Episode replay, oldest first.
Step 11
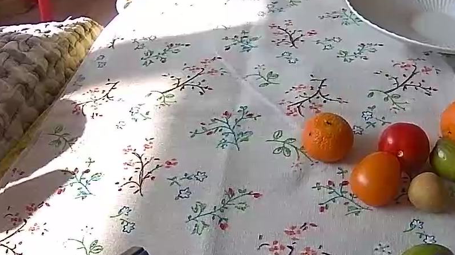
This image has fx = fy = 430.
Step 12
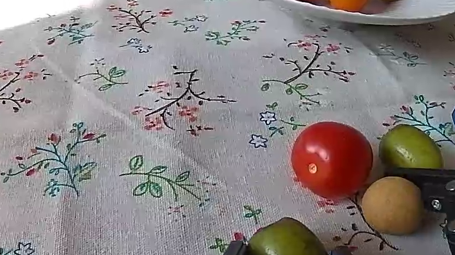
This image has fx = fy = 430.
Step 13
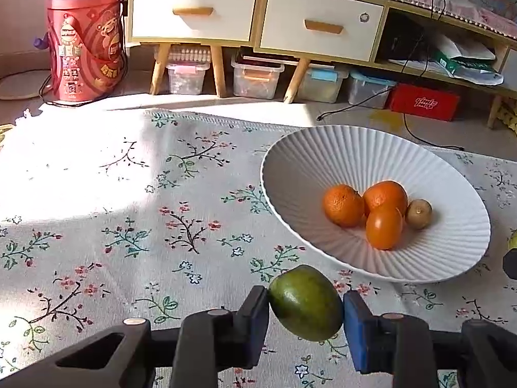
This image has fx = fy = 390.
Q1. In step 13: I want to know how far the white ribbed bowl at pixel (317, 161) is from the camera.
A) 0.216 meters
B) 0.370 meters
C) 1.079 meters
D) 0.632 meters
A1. B

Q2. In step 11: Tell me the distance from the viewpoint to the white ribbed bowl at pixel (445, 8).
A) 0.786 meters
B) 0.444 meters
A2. B

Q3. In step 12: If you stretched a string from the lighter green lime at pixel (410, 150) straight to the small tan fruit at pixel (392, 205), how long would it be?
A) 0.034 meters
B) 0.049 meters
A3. A

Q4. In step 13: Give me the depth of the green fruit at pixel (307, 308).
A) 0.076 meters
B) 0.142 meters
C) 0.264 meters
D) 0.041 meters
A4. B

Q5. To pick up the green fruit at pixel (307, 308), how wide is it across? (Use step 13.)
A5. 0.026 meters

